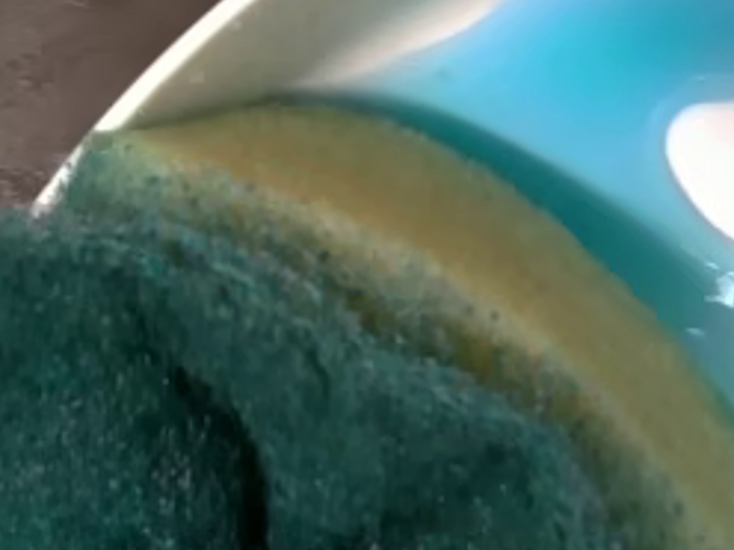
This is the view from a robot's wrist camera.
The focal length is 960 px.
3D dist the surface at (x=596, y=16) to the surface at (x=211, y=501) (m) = 0.055
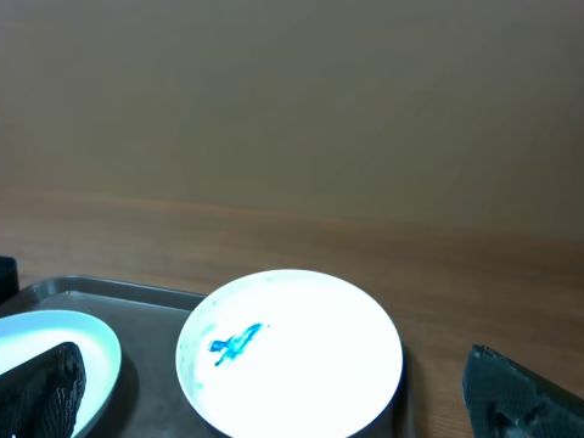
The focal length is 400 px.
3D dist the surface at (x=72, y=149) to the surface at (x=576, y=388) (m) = 0.786
